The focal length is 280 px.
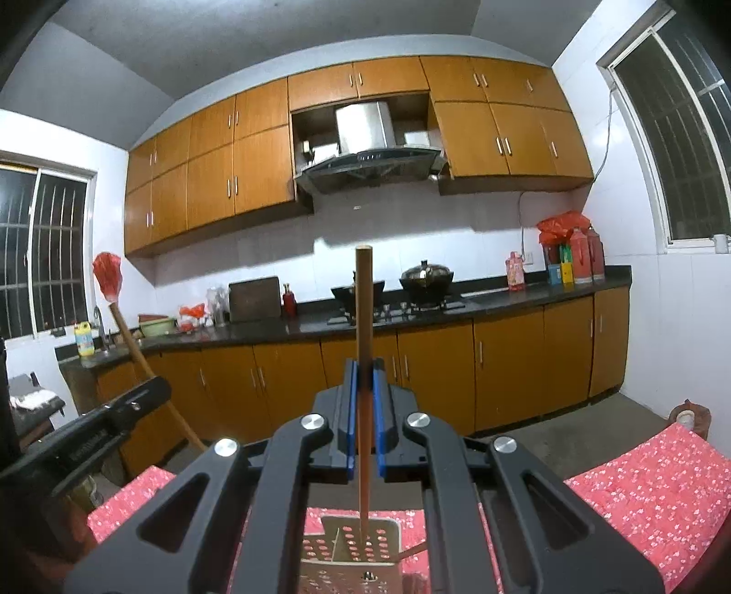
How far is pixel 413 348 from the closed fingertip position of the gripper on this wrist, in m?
1.233

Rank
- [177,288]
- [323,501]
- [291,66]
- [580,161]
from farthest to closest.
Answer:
[177,288]
[291,66]
[580,161]
[323,501]

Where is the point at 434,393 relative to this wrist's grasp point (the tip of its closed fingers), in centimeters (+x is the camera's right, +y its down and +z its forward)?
(35.1, 44.4, 120.1)

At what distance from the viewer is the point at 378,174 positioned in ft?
5.227

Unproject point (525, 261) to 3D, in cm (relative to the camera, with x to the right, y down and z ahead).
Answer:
(115.0, -26.5, 176.4)

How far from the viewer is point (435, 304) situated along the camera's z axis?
150.8 centimetres

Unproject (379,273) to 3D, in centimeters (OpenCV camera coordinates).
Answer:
(10.4, -16.5, 186.6)

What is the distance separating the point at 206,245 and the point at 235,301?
574 millimetres

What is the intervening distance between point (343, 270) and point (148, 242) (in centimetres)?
153.3

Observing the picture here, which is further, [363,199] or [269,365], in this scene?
[363,199]

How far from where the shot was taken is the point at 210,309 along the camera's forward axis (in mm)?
1883

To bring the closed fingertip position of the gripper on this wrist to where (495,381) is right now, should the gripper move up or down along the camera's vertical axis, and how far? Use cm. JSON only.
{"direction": "down", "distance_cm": 39.7}

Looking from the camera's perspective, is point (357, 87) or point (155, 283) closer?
point (357, 87)

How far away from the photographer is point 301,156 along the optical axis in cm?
166.5

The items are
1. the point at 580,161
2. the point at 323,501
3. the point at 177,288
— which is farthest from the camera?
the point at 177,288

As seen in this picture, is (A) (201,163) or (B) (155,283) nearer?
(A) (201,163)

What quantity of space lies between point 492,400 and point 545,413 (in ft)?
1.339

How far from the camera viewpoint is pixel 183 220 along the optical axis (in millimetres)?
1587

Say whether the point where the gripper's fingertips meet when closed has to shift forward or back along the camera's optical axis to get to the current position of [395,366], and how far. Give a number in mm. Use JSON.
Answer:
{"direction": "forward", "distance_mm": 1206}

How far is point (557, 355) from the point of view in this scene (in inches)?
49.39

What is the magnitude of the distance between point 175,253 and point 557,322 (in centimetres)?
284.1

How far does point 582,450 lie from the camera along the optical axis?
936mm

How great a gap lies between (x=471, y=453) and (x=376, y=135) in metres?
1.762

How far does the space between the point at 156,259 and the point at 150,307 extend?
17.30 inches

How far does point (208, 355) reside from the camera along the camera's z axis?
4.664 ft

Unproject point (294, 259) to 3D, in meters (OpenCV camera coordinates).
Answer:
(-0.490, -0.269, 1.918)

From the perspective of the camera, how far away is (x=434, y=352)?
1.315 meters
